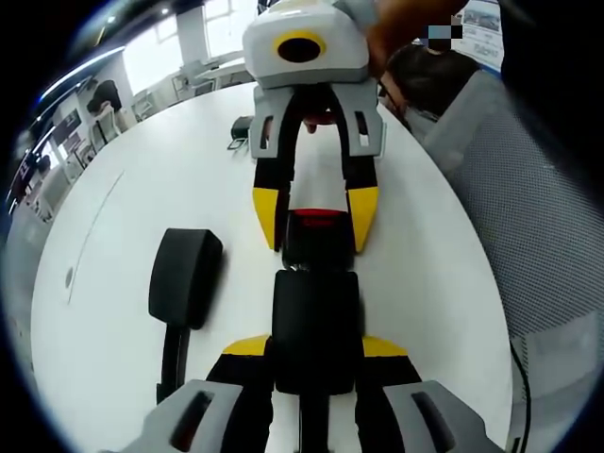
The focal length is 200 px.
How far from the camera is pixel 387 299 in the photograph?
13.4 cm

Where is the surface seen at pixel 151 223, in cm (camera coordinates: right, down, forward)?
(-18.7, -2.3, 17.7)

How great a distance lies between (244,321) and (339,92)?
6.96 inches

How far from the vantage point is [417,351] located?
0.369 feet

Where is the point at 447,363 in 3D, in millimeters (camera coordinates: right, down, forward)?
(102, 91, 104)

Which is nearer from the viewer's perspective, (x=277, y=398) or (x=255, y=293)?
(x=277, y=398)

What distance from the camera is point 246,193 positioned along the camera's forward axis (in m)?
0.191

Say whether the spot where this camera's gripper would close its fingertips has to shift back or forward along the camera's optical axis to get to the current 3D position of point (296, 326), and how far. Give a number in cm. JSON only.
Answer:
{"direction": "back", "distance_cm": 2.0}

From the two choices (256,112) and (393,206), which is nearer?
(256,112)

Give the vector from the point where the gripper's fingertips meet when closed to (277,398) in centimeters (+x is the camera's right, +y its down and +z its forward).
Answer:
(-2.5, 4.2, -1.6)

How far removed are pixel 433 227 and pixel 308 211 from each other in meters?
0.123

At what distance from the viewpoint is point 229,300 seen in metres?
0.135

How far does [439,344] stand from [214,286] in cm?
17.8

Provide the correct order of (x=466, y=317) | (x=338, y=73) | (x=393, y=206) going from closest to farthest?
(x=338, y=73)
(x=466, y=317)
(x=393, y=206)

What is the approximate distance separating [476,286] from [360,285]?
0.376ft

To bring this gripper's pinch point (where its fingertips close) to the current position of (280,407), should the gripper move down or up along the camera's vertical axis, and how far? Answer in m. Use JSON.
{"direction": "down", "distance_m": 0.048}

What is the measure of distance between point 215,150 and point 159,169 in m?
0.108

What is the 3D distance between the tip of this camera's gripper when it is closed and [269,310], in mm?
39

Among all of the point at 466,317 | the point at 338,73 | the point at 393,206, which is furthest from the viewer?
the point at 393,206

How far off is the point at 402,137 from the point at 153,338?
1.289 feet

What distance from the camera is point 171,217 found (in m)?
0.179

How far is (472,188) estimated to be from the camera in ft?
0.626

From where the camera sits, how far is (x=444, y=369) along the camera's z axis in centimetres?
10.2

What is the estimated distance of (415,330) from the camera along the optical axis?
12.1cm

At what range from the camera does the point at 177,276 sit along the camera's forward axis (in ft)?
0.380

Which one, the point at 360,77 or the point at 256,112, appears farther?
the point at 256,112

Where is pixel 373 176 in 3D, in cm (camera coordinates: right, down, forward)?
(4.2, -4.5, 12.6)
